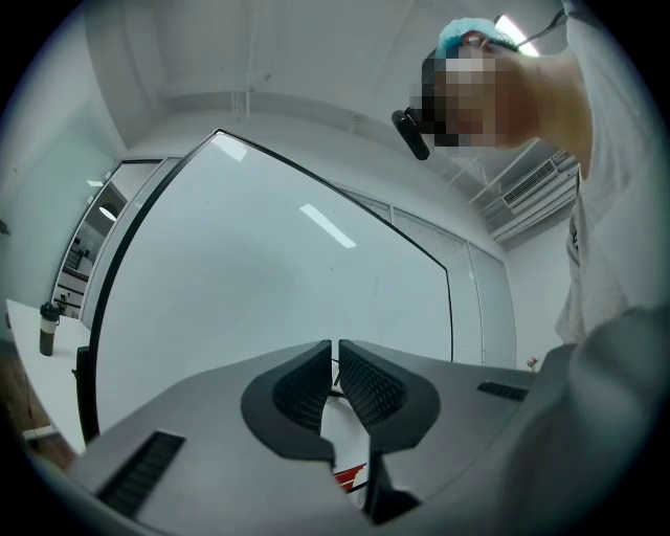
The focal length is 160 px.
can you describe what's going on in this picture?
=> a gripper with dark jaws is pointed toward a big white panel with a black frame in a bright, white-walled room. a person in a light-coloured top leans in at the right, with their face pixelated and something blue on their head. off to the left there's a white table with a dark-lidded bottle on it.
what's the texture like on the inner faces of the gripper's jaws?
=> bumpy, with a grid-like pattern
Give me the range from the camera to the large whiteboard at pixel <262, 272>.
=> 28.6 centimetres
